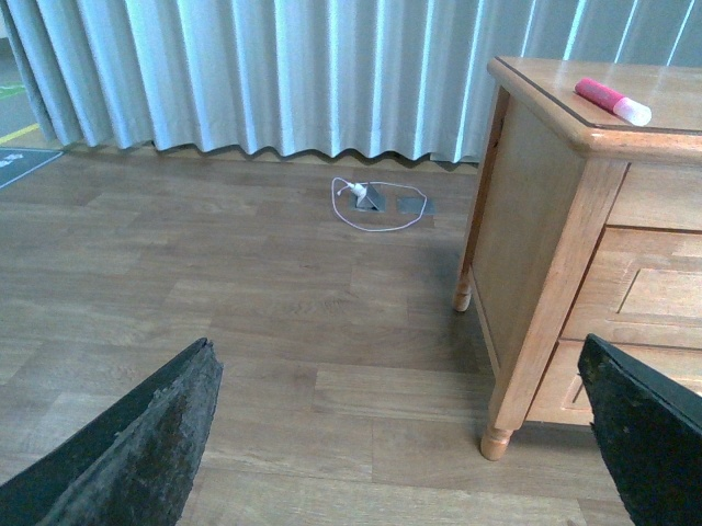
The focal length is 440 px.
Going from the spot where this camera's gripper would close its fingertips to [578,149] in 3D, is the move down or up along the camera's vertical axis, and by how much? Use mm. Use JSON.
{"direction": "up", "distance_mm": 123}

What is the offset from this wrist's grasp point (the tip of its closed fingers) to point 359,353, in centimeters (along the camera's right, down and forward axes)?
(0.6, 14.8, 76.3)

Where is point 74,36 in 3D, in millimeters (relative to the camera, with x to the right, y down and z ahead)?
(-950, -799, 1487)

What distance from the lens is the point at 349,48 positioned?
4.862 feet

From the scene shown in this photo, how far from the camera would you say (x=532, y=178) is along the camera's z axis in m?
0.528

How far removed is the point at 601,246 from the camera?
43.7 centimetres

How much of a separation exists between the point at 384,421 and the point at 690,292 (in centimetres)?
46.9

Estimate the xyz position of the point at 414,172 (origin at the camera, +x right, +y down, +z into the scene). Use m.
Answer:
(0.240, -0.368, 1.665)

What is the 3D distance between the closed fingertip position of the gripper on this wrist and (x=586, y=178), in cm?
37.2

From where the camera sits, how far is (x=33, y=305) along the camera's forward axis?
3.118 ft

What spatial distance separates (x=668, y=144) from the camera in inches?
14.33

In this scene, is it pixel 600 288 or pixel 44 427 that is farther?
pixel 44 427

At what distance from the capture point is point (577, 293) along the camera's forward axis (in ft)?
1.544

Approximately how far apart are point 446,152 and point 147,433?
1.733 metres

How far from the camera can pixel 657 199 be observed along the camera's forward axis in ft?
1.330

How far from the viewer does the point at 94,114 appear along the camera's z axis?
165.0cm

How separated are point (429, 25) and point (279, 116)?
59.8 cm

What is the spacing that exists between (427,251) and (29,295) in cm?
96.6

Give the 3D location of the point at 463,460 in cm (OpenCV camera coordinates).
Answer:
(17.4, 29.7, 67.3)

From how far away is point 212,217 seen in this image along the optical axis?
4.276 feet

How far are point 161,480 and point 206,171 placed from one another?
1.632 metres

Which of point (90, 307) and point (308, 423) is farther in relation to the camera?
point (90, 307)

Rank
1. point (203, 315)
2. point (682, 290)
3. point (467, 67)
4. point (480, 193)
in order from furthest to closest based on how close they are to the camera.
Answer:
point (467, 67), point (203, 315), point (480, 193), point (682, 290)

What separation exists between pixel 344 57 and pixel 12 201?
45.57 inches

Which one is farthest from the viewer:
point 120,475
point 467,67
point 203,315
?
point 467,67

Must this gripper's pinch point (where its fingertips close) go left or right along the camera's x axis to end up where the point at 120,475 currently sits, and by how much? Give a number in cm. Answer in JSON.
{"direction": "left", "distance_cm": 4.4}
